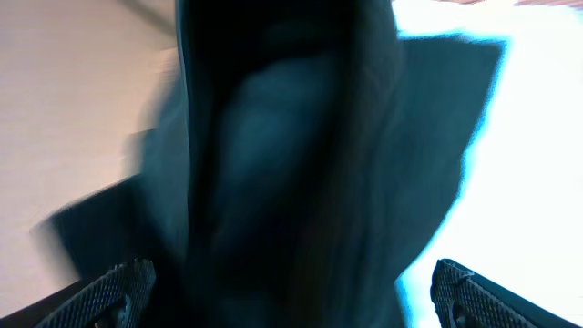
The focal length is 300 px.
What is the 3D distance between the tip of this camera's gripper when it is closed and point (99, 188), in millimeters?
292

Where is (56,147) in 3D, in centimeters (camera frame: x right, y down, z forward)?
(-21.9, -1.6, 27.0)

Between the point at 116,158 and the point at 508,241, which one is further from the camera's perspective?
the point at 116,158

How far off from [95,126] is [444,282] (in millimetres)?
346

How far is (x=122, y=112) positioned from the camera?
34.4 centimetres

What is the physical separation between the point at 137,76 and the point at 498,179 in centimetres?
40.7

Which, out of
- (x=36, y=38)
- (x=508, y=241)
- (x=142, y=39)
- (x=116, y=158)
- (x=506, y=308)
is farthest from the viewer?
(x=142, y=39)

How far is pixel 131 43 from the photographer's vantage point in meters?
0.36

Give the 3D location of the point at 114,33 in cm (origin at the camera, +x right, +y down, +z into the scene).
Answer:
(-20.8, -15.3, 34.1)

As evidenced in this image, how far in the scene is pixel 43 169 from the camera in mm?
259

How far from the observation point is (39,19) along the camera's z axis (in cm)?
26.6

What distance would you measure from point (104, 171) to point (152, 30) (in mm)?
204

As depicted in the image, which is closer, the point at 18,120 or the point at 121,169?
the point at 18,120

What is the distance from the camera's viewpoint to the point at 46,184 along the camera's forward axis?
0.850 ft

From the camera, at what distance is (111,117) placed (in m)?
0.33

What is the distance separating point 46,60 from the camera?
0.880 ft

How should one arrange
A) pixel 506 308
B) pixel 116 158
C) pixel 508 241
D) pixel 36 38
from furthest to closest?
1. pixel 116 158
2. pixel 36 38
3. pixel 508 241
4. pixel 506 308

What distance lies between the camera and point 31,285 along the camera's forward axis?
242mm

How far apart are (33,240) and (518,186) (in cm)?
40.6

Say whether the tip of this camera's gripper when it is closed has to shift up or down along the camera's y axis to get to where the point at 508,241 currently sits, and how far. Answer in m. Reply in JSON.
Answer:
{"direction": "down", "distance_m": 0.028}

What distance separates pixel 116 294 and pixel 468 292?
0.09 m

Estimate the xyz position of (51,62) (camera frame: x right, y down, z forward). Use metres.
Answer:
(-0.225, -0.095, 0.272)

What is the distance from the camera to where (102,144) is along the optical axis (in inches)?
12.45

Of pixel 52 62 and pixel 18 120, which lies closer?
pixel 18 120

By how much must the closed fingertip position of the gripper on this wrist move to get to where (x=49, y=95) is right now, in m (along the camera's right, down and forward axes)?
(-0.223, -0.098, 0.174)

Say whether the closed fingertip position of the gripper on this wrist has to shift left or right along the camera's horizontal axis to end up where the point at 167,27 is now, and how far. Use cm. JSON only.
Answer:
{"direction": "left", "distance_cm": 16.7}

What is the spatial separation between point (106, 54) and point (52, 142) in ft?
0.40
